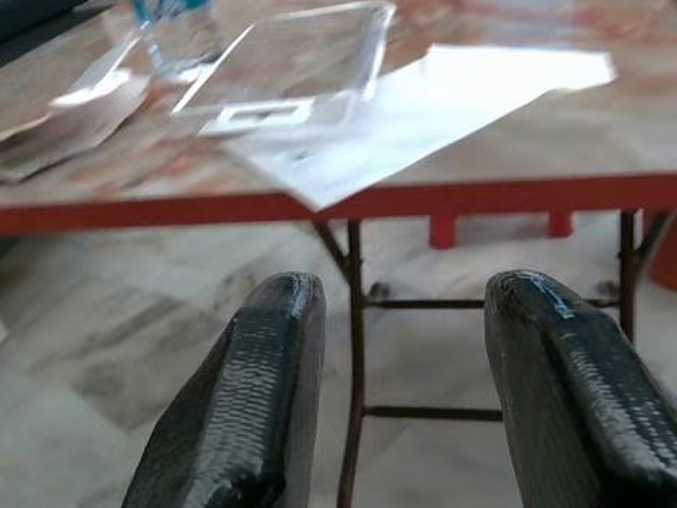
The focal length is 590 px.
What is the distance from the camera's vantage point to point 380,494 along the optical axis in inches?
34.49

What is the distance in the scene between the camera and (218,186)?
0.898ft

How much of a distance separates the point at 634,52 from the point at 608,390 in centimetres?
29.1

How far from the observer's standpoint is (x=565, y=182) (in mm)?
231

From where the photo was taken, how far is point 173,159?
1.001ft

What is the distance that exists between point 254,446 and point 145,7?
38.9cm

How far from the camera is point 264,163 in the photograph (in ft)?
0.910

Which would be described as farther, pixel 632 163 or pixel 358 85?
pixel 358 85

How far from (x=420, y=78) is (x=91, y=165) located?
7.22 inches

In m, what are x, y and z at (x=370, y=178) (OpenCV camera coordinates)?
(0.014, -0.033, 0.253)

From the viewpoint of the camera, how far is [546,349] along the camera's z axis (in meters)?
0.070

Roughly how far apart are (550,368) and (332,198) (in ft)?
0.618

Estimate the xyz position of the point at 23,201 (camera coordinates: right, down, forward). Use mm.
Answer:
(-161, -27, 306)

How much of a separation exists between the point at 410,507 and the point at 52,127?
0.734 meters

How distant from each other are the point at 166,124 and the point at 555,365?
0.314m

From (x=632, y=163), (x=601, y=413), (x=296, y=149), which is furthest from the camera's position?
(x=296, y=149)

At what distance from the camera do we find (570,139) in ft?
0.794

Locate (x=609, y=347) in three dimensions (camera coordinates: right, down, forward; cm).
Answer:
(3.2, 1.1, 6.7)

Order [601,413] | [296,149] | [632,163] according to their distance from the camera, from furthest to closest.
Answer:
[296,149] > [632,163] > [601,413]

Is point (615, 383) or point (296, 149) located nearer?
point (615, 383)

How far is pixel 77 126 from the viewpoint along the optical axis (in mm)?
331

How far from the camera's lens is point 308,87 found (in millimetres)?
328

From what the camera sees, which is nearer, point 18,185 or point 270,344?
point 270,344
